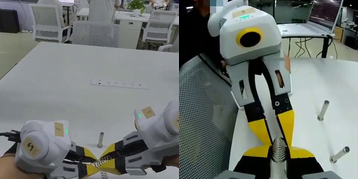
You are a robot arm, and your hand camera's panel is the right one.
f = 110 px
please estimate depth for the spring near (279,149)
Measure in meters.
Around 0.107 meters.
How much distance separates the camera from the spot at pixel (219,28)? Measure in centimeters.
11.1 centimeters or so.
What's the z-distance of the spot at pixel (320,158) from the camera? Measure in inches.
Approximately 6.7 inches.
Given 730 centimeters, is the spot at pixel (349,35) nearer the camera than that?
yep
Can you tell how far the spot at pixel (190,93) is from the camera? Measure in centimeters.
Maybe 18.9 centimeters.
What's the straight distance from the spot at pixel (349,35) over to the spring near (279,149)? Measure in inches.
Straight line: 199.1 inches.
